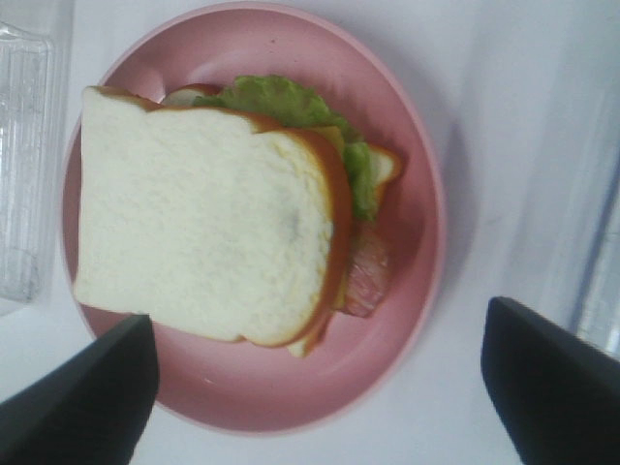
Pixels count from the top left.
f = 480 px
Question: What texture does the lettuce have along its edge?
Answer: Ruffled and crinkly

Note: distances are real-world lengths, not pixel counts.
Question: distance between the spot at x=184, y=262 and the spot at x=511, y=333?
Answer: ~14.8 centimetres.

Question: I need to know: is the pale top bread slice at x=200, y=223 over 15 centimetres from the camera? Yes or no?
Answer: Yes.

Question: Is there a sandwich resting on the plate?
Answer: Yes, a sandwich is resting on the plate.

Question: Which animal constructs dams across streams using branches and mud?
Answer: The beaver constructs dams across streams using branches and mud.

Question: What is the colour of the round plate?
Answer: Pink

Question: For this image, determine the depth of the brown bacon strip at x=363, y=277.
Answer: ~20.7 centimetres.

